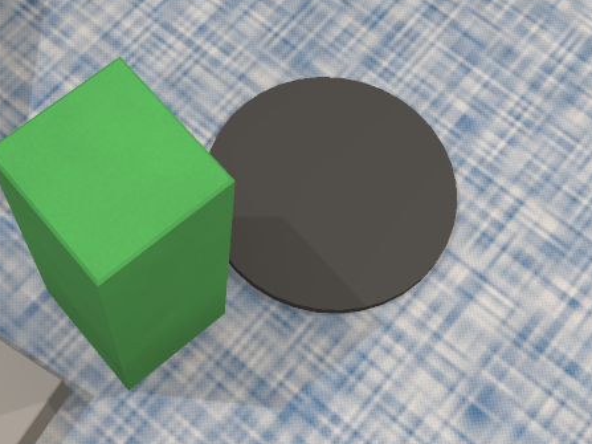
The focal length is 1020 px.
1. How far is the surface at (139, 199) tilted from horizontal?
~0 degrees
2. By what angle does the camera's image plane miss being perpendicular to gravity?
~22 degrees
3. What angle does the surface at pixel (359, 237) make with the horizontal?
~0 degrees
